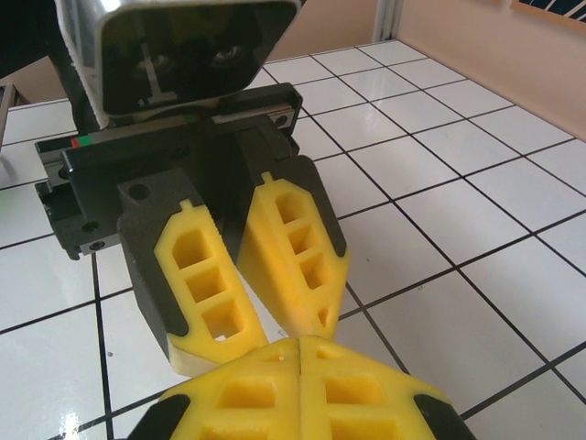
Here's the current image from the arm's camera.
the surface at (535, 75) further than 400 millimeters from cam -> yes
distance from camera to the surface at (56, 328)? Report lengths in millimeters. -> 286 millimeters or so.
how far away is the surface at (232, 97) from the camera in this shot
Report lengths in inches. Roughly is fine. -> The surface at (232, 97) sits about 6 inches away.
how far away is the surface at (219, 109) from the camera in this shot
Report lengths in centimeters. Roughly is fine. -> Roughly 14 centimeters from the viewpoint.
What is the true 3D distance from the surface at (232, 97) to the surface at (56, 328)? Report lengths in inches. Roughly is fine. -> It's about 10 inches.
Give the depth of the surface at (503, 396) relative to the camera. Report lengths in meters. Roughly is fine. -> Around 0.25 meters.
